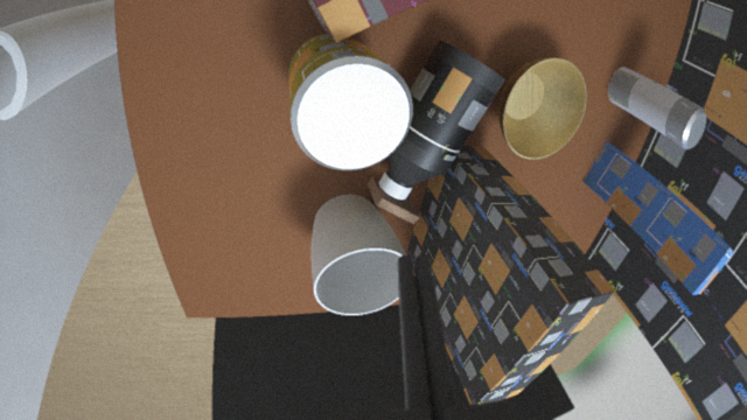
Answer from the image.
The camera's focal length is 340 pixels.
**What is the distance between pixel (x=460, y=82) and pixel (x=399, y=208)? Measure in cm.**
14

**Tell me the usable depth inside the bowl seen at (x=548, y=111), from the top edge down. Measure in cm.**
4

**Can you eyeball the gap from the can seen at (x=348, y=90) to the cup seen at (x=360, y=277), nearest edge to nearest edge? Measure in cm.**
8

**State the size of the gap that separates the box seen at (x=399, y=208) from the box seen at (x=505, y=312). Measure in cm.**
2

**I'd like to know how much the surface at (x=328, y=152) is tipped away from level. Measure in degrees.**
0

